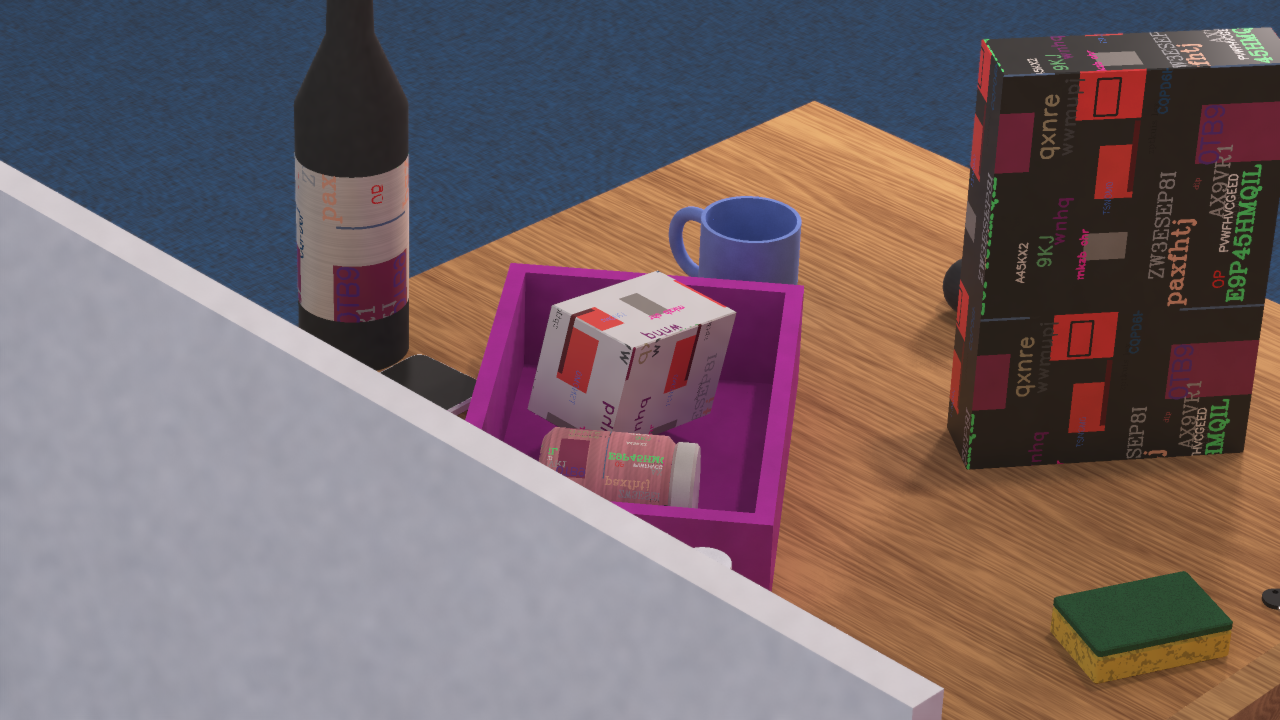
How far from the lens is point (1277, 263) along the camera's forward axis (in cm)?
424.9

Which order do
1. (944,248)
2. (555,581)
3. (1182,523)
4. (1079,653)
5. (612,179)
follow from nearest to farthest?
(555,581), (1079,653), (1182,523), (944,248), (612,179)

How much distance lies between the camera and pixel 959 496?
219.6cm

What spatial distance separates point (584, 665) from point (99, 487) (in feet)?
1.218

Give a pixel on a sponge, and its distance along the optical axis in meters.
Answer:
[1140,627], 2.026 meters

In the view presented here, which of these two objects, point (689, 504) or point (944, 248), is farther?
point (944, 248)

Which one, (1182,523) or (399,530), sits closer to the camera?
(399,530)

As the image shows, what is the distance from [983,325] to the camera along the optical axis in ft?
7.116

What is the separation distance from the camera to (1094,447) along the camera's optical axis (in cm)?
223.1

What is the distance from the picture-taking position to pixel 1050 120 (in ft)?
6.892

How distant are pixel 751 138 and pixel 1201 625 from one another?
2.418ft

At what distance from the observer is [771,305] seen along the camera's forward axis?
2.276 m

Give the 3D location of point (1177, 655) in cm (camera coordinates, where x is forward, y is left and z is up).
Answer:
(203.0, -32.3, -17.8)

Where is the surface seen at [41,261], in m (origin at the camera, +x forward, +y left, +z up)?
(1.758, 0.312, 0.051)

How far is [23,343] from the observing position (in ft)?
5.905

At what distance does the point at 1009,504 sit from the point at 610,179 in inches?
88.36

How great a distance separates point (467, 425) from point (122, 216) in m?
2.758

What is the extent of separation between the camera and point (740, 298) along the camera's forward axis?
2276mm
